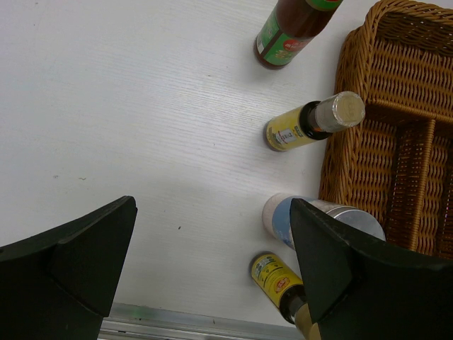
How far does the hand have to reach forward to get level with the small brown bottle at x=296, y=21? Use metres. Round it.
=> approximately 0.19 metres
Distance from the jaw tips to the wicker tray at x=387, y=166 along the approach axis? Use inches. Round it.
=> approximately 6 inches
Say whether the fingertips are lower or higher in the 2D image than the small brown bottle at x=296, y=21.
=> lower
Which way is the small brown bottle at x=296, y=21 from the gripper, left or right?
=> right
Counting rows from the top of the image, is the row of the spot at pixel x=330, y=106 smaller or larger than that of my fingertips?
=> smaller
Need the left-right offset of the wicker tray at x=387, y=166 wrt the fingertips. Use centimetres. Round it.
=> 23 centimetres to the right
